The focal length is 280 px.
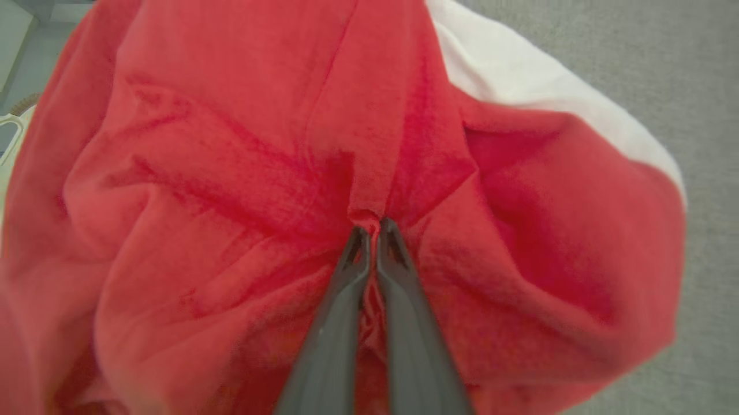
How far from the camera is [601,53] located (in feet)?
0.38

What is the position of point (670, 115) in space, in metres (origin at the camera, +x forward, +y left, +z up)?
(0.109, -0.124, 0.045)

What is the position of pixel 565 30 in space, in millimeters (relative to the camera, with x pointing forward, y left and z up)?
(116, -84, 84)

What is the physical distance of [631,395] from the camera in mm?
98

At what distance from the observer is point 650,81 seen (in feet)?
0.37

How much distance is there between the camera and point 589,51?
0.11 meters

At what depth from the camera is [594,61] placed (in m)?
0.11

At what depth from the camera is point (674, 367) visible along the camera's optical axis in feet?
0.32

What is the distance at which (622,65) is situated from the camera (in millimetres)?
113

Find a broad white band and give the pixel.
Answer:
(520, 80)

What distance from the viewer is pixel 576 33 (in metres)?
0.12
